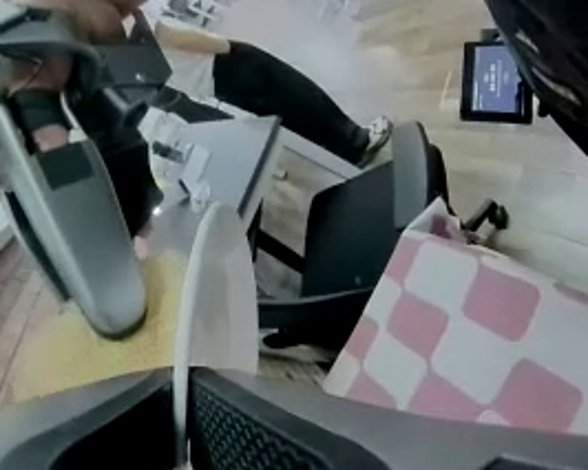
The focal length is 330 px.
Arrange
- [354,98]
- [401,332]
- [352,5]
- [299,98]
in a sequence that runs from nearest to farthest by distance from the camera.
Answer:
[401,332] → [299,98] → [354,98] → [352,5]

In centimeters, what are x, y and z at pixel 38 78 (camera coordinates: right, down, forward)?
(-10.6, -6.9, 10.5)

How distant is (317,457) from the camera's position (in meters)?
0.066

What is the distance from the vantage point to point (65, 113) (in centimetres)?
11.5

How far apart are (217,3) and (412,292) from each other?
3105 millimetres

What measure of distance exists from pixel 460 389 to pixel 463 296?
10.8 cm

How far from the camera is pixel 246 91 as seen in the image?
52.10 inches

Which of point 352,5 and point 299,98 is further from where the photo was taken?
point 352,5

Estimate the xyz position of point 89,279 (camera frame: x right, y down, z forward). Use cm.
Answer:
(-7.1, 1.7, 10.4)

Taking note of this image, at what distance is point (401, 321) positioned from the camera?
0.479 metres

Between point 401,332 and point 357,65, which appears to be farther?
point 357,65

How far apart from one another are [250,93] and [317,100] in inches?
12.00

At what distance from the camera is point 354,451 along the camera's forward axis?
6.8 centimetres

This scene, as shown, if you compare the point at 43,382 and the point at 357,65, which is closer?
the point at 43,382

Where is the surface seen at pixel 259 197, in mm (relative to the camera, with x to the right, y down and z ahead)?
(-104, -117, 1049)

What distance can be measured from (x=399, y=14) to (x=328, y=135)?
3.270 feet

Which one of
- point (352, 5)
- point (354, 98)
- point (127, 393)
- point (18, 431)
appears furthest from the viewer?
point (352, 5)

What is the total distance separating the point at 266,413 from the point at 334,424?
1.7cm

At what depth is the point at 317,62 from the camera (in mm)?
2272

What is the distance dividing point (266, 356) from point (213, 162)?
795 mm

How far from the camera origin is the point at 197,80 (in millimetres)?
1371

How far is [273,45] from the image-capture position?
2.569 metres

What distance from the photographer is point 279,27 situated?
2.550m
